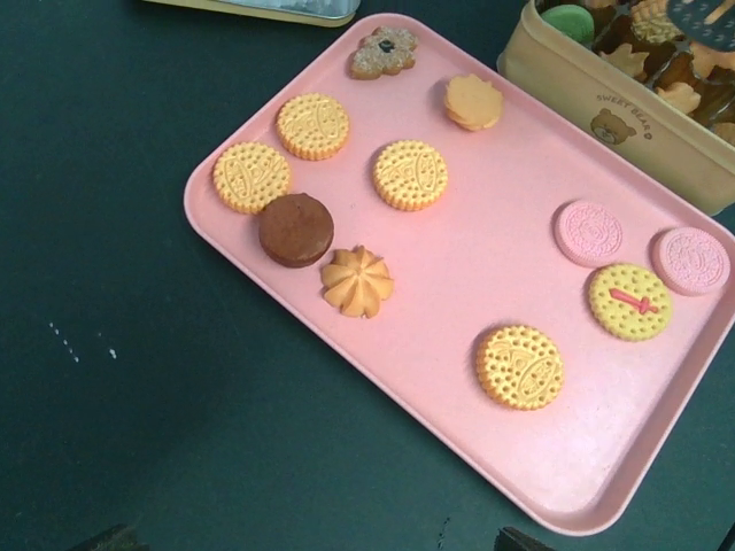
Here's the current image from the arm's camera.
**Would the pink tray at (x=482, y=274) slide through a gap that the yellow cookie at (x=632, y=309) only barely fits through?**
no

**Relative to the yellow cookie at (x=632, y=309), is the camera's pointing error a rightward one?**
no

